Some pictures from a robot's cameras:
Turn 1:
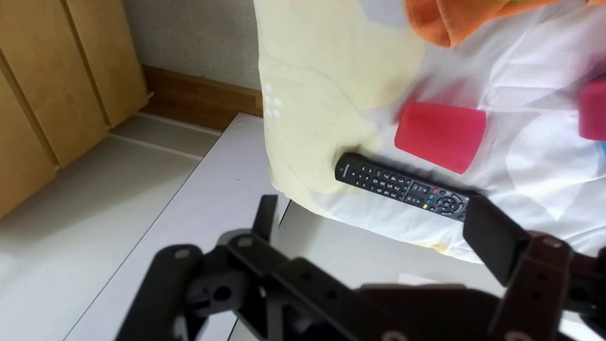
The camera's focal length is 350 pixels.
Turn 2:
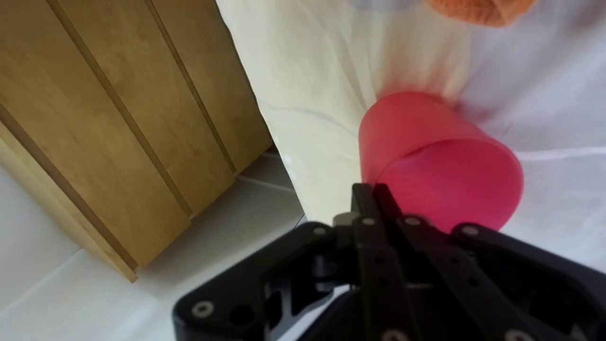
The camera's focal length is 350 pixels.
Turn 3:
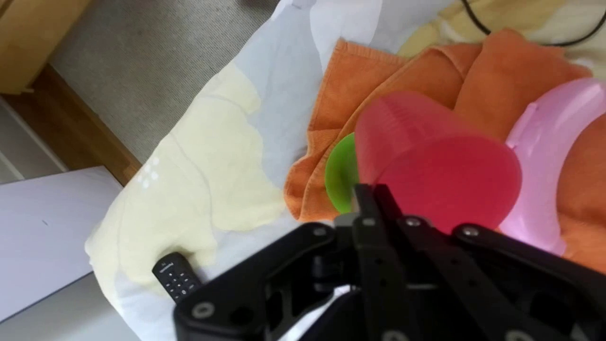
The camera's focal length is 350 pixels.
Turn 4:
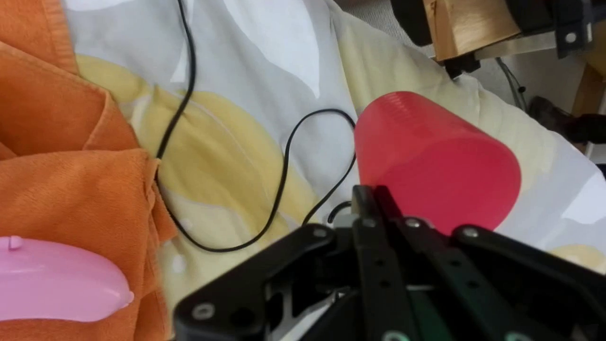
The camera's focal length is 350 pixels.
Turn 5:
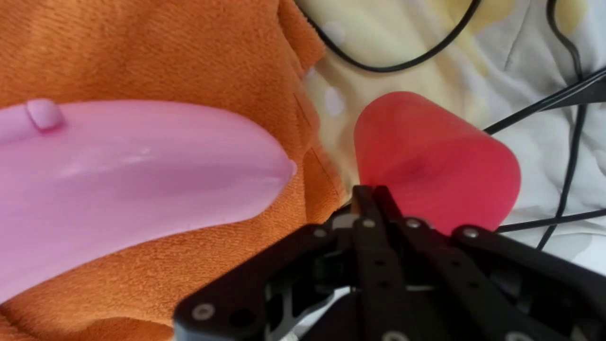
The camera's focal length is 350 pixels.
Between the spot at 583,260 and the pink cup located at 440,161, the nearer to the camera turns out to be the pink cup located at 440,161.
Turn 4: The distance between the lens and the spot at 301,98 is 39.3 centimeters.
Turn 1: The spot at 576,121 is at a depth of 38.4 centimeters.
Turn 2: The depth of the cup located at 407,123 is 17.6 centimeters.
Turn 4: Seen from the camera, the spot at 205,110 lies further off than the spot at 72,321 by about 8.2 centimeters.
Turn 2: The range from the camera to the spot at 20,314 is 105.2 centimeters.
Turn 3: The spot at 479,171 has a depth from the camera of 17.4 centimeters.
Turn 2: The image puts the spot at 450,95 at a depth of 19.5 centimeters.
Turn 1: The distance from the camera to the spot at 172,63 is 137.1 centimeters.
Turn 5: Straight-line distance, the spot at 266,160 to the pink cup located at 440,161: 8.3 centimeters.
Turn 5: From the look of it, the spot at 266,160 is 14.2 centimeters from the camera.
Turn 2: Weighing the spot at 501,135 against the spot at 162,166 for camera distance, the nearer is the spot at 501,135.
